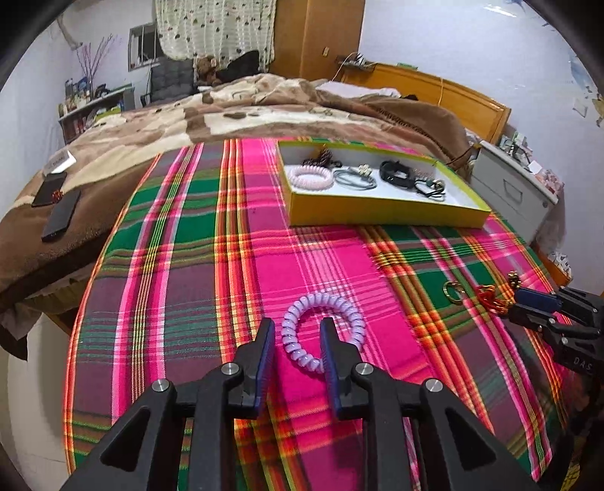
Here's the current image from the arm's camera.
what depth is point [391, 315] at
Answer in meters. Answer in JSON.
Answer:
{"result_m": 0.153}
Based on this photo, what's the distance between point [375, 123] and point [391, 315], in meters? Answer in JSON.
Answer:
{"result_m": 0.956}
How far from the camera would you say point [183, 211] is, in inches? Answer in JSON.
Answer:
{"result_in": 8.2}
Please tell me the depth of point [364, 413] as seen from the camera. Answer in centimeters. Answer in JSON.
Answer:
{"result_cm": 6.6}
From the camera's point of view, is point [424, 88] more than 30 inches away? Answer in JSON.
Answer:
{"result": true}
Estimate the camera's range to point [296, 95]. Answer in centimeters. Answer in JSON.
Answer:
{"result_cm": 100.2}
